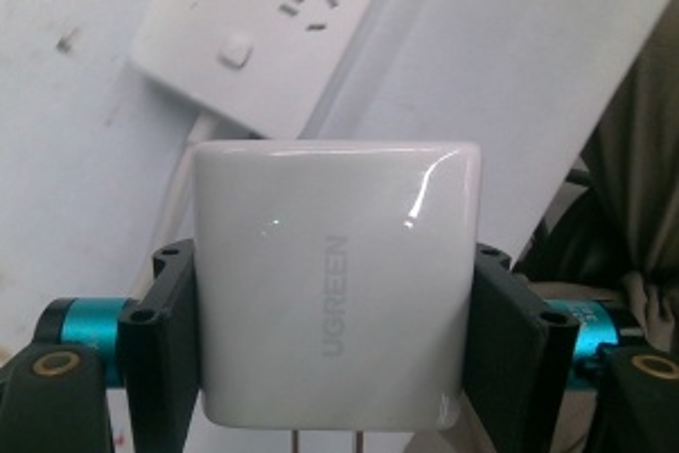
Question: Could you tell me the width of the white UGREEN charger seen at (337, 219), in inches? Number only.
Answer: 2.0

